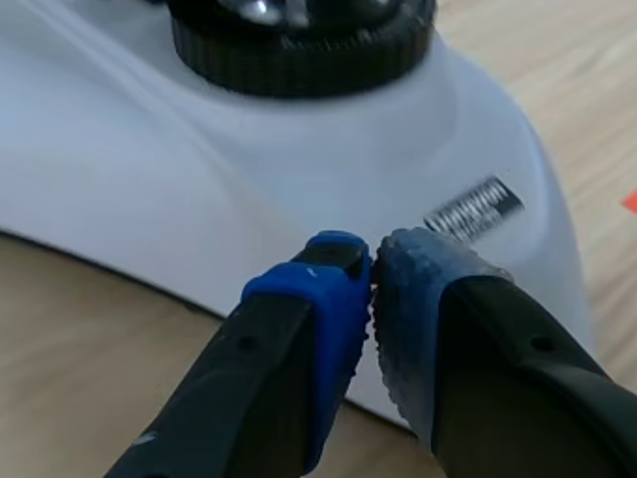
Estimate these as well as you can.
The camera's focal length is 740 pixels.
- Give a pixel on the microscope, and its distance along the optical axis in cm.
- (81, 128), 19 centimetres
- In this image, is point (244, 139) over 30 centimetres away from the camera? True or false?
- false
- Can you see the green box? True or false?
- false
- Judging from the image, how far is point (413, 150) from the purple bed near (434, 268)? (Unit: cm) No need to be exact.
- I can't find the purple bed in this picture.
